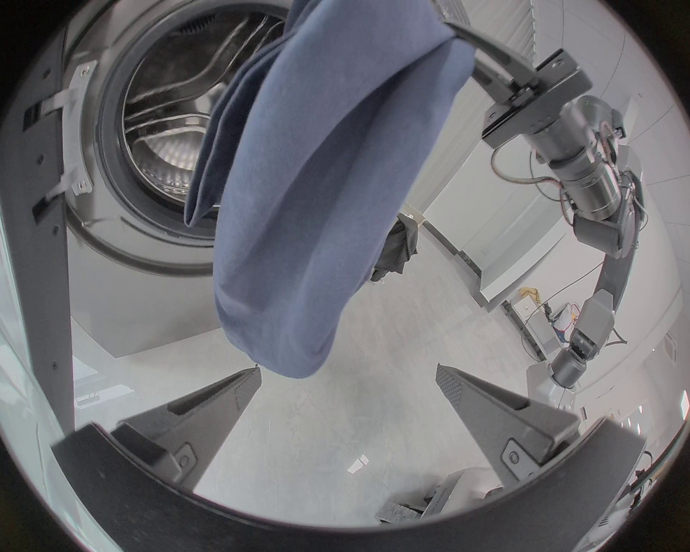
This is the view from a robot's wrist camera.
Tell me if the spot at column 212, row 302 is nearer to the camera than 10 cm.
no
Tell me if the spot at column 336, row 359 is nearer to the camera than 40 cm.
no
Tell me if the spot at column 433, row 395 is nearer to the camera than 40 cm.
no
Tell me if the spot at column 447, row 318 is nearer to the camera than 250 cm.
yes
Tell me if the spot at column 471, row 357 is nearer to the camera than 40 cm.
no
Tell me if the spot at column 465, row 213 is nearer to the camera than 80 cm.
no
